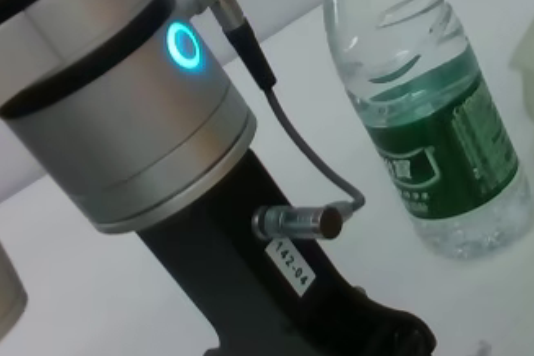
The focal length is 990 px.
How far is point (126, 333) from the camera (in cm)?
55.9
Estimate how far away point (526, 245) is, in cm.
47.0
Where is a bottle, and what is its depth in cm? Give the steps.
Pixel: (405, 57)
Edge pixels: (350, 96), (470, 43)
Apparent span = sqrt((470 - 350)^2 + (96 - 43)^2) = 131 px
Physical span: about 5.8 cm
Distance = focal length * physical span / apparent span = 990 * 5.8 / 131 = 43.8 cm
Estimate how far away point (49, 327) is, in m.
0.605
